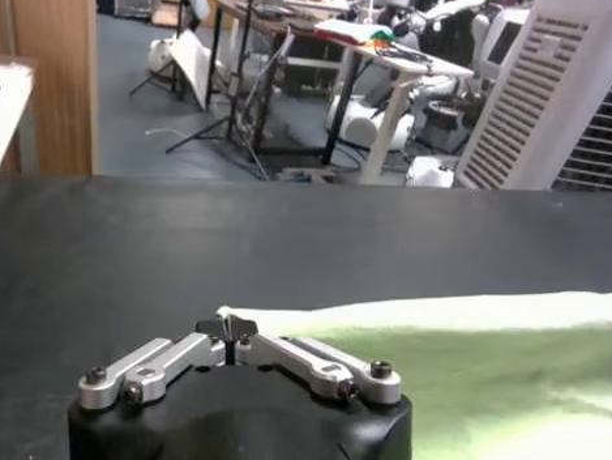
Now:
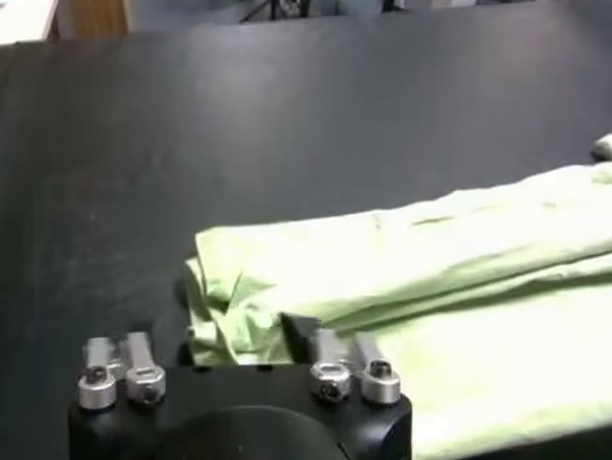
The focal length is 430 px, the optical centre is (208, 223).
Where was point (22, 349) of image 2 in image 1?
out of view
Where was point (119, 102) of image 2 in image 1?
[78, 270]
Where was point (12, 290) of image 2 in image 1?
out of view
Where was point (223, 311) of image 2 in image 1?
out of view
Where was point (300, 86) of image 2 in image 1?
[276, 269]
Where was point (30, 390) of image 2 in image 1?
out of view
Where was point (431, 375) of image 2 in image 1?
out of view
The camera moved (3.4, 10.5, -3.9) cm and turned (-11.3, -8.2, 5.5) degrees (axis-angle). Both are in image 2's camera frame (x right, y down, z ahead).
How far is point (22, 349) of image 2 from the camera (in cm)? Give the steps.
Same point in image 1: out of view, so can't triangulate
Estimated depth ≈ 27.1 cm
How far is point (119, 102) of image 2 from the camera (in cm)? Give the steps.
Same point in image 1: (78, 270)
Lens distortion: small
Corrected for the turn = (78, 270) rotated by (11.3, 8.2, -5.5) degrees = (144, 194)
Disparity in y = 194 - 102 = 92 px
Pixels from centre = 194 - 223 = -29 px
Depth = (focal length * move down - pixels from centre * move ahead) / disparity = (430 * 10.5 - (-29) * (-3.9)) / 92 = (4515 - 113.1) / 92 = 4401.9 / 92 = 47.8 cm
